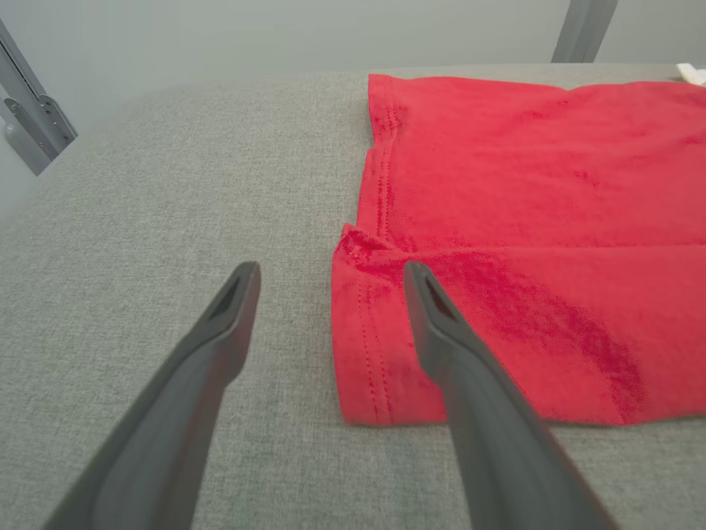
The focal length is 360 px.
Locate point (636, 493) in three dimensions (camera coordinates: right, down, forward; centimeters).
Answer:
(9.5, 7.7, 12.5)

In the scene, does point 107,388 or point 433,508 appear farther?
point 107,388

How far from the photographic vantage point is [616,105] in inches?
10.12

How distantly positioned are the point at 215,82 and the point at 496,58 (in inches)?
18.91

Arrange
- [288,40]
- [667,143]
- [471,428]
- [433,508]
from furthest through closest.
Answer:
[288,40], [667,143], [433,508], [471,428]

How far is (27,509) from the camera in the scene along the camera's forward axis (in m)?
0.124

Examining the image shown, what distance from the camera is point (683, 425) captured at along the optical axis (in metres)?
0.135

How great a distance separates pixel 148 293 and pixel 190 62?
602mm

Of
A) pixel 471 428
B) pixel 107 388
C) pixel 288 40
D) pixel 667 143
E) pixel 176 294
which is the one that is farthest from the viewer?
pixel 288 40

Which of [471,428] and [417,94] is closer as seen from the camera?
[471,428]

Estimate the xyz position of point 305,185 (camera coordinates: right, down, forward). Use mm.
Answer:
(-30, -49, 221)

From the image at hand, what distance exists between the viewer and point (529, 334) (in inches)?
5.79

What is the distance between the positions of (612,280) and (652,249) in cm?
3.0

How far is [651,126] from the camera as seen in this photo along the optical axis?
0.241m

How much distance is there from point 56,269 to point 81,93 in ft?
2.216

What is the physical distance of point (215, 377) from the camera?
7.3cm

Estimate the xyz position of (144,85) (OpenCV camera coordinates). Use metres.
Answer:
(-0.399, -0.346, 0.637)

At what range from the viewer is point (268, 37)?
1.889 ft

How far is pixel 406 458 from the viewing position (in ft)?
0.439

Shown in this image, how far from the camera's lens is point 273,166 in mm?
236

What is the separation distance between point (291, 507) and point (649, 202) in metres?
0.225

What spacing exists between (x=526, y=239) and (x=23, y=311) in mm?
268

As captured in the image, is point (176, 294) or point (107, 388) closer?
point (107, 388)
